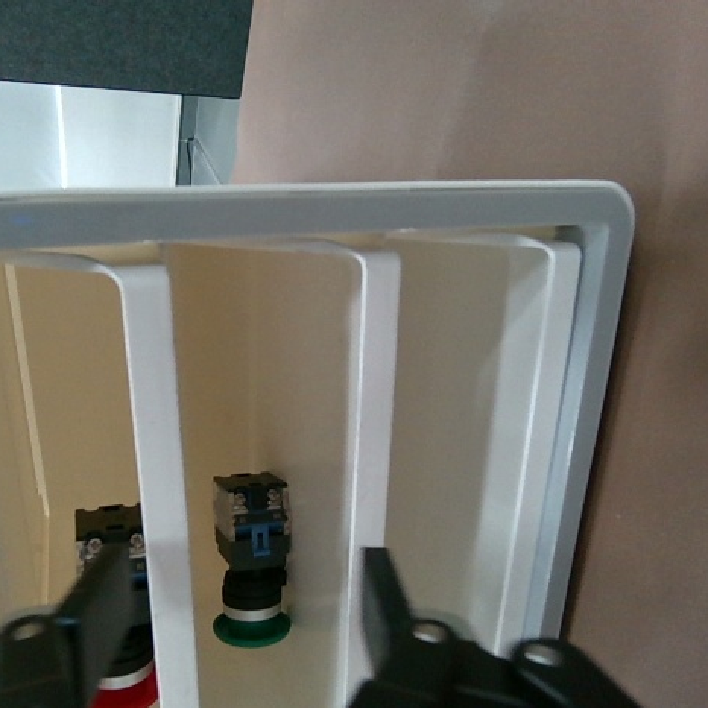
1. Along the direction of approach, how far does the green cap at pixel column 251, row 629 lie ahead of the tips? Roughly is fine.
117 mm
2. how much to move the arm left or right and up or down so it lines up with the red cap at pixel column 113, row 696
Roughly is fine.
Left: 56 mm, down: 73 mm
3. What forward distance along the approach axis separates the fingertips from the red cap at pixel column 113, row 696? Roughly is fine.
61 mm
